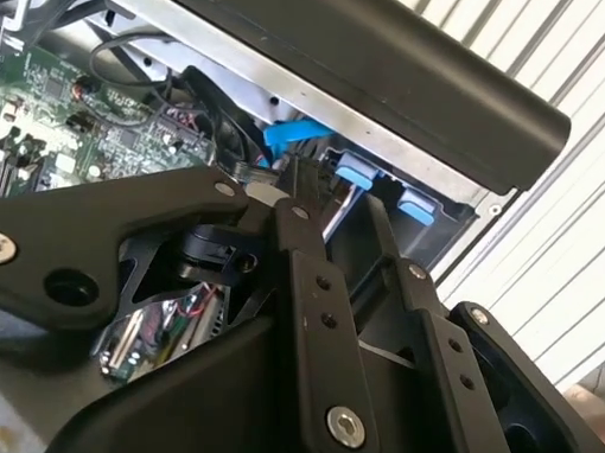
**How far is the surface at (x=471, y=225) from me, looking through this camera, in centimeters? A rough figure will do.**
19 cm

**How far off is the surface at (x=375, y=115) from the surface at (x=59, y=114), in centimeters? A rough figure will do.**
27 cm

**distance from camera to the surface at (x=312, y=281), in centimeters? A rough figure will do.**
9 cm

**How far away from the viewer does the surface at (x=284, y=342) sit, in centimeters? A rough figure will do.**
8 cm

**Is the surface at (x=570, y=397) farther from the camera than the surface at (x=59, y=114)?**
yep

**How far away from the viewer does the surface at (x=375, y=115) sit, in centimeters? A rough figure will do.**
17 cm

